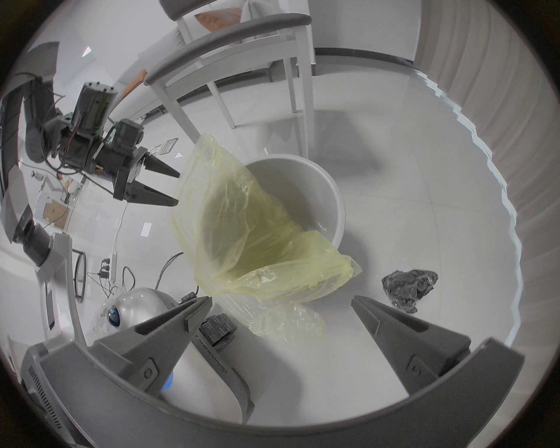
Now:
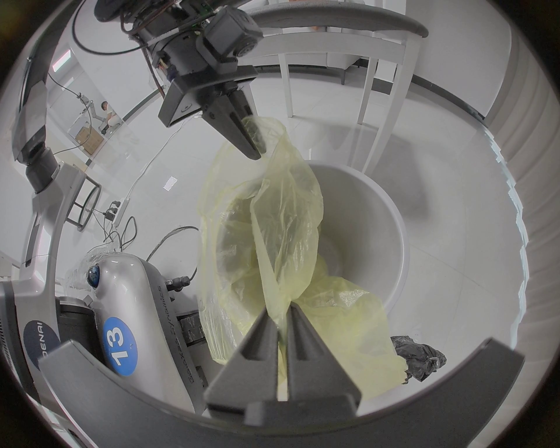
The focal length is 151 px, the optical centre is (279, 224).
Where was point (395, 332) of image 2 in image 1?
[386, 272]
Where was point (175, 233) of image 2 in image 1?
[169, 264]
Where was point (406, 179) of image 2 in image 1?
[348, 144]
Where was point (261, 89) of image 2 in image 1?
[201, 112]
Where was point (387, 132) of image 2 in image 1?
[310, 113]
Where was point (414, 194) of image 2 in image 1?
[359, 154]
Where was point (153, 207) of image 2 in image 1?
[141, 250]
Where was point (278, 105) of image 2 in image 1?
[220, 121]
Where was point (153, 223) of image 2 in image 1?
[146, 264]
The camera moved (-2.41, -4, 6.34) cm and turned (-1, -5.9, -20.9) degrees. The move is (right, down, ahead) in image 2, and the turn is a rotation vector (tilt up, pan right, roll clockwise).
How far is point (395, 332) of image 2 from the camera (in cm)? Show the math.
Same point in image 1: (386, 272)
Lens distortion: too large to triangulate
Estimated depth ≈ 27.4 cm
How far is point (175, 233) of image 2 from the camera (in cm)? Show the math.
Same point in image 1: (169, 264)
Lens distortion: too large to triangulate
Estimated depth ≈ 48.9 cm
